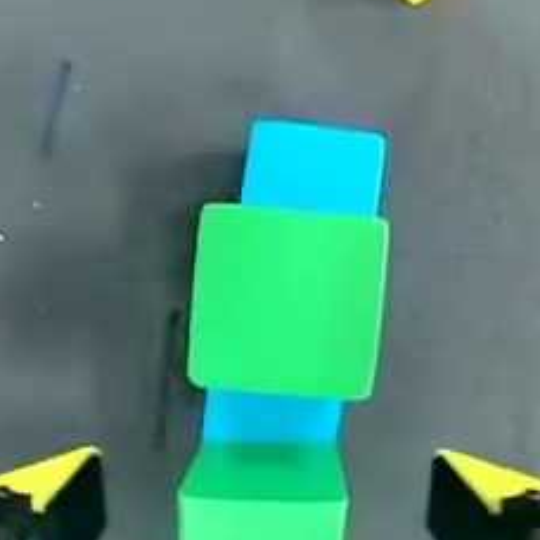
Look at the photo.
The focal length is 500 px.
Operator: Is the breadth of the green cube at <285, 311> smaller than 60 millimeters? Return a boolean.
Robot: True
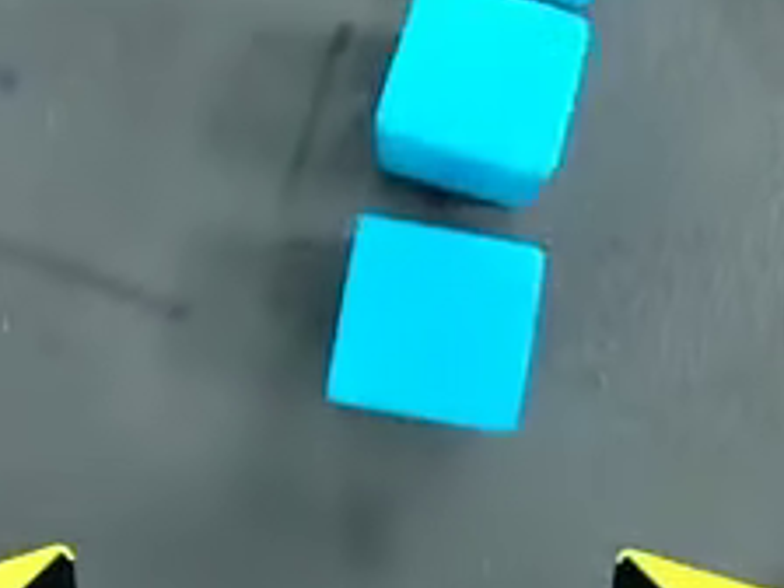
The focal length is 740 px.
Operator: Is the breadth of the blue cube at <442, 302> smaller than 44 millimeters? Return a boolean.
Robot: True
